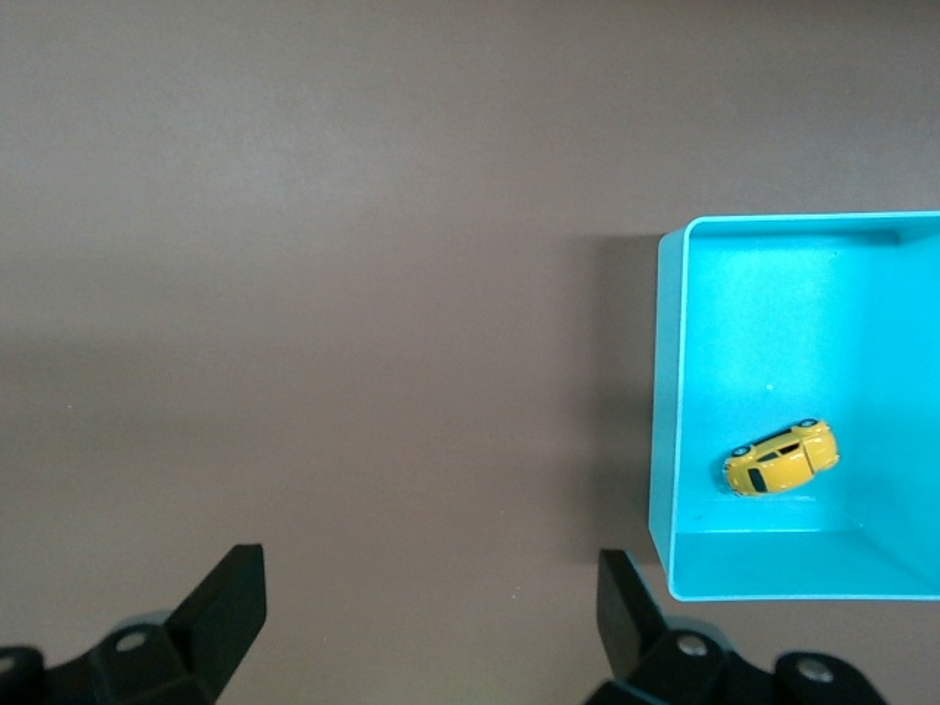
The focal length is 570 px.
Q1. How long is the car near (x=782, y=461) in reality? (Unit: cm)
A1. 11 centimeters

